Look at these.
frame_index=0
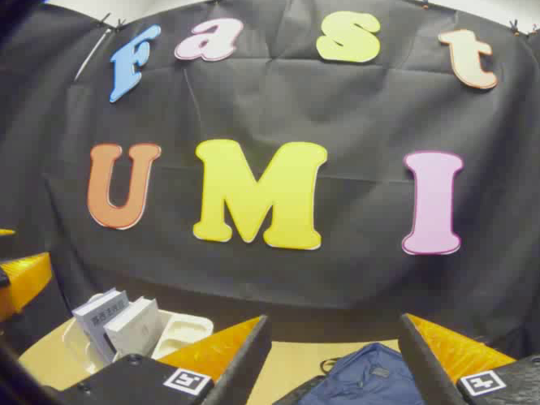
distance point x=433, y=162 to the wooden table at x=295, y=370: 71.7 cm
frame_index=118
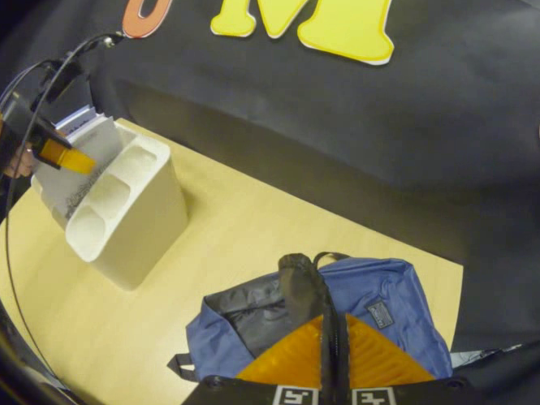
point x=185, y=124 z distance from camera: 63.5 cm
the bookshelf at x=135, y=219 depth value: 37.1 cm
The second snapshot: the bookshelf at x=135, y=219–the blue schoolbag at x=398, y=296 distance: 42.2 cm
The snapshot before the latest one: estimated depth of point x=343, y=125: 63.7 cm
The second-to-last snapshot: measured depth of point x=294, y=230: 65.3 cm
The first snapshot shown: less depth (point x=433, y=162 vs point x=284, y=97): point x=433, y=162
